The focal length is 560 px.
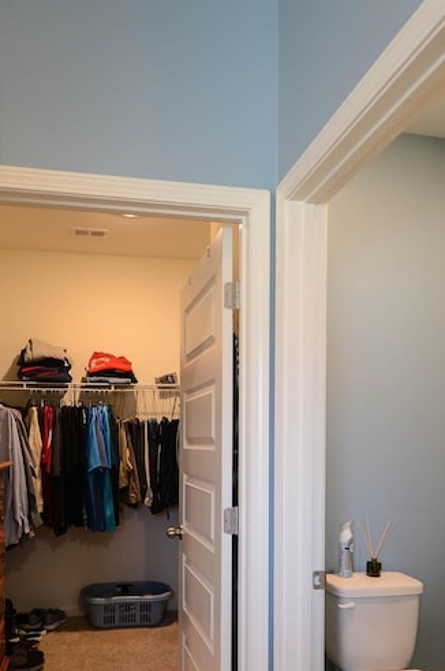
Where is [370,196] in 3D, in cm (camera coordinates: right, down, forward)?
(63, -56, 262)

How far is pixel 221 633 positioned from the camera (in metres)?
1.66

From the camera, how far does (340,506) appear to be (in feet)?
7.70

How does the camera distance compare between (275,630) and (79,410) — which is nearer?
(275,630)

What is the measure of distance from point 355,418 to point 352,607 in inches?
31.8

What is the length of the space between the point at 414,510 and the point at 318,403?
1.12 metres

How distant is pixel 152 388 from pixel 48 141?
8.99 feet

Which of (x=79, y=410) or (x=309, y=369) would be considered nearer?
(x=309, y=369)

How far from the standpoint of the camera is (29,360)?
389 cm

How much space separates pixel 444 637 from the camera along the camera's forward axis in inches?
92.0

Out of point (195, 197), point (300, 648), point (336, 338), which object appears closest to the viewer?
point (300, 648)

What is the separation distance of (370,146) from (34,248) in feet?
10.6

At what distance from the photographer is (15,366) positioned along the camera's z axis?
406 centimetres

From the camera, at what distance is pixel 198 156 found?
182cm

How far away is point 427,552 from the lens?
2.40 m

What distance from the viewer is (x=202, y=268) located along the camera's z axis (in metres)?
2.18

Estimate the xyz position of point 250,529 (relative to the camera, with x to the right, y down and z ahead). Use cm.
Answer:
(9, 60, 163)

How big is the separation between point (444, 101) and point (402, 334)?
896 millimetres

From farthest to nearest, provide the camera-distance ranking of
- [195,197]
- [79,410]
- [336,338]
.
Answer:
1. [79,410]
2. [336,338]
3. [195,197]

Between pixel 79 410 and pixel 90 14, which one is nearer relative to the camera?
pixel 90 14

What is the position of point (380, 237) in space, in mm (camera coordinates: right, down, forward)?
(685, -393, 2618)

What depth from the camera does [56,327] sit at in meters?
4.21

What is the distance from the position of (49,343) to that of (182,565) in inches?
91.0
